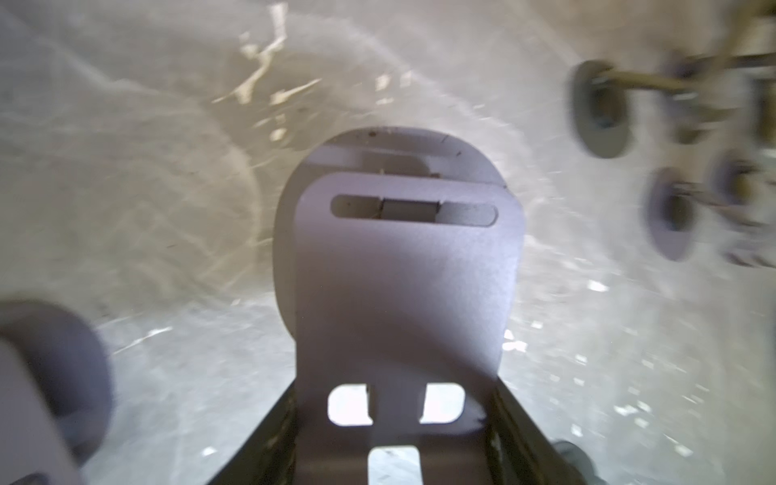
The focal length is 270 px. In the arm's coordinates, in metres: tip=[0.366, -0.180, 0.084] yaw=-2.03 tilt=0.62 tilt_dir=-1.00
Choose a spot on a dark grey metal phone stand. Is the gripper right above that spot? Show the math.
Dark grey metal phone stand: at (378, 278)
Where the gripper would land: (390, 388)
Error right in the picture ≈ -0.013 m
Error up in the picture ≈ 0.039 m
Picture right, in the arm's axes = (cos(yaw), sin(yaw)) = (cos(-2.03), sin(-2.03)) = (-0.443, -0.896)
Picture up, in the arm's axes = (-sin(yaw), cos(yaw)) = (0.896, -0.443)
Move = error right × picture right + error up × picture up = -0.013 × (-0.443, -0.896) + 0.039 × (0.896, -0.443) = (0.041, -0.006) m
Target = tip + move = (0.366, -0.180) + (0.041, -0.006) = (0.407, -0.186) m
Length of the move = √(0.041² + (-0.006)²) = 0.041 m
Lined up (within 0.02 m)? 0.041 ≥ 0.02, so no
